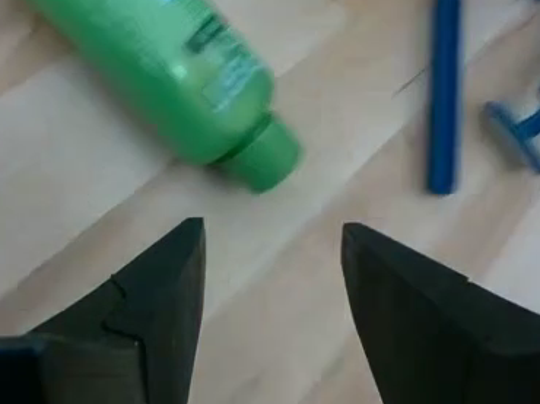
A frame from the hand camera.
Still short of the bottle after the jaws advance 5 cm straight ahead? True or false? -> false
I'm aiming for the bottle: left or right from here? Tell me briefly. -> Left!
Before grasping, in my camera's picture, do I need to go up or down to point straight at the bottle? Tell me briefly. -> Nudge it up.
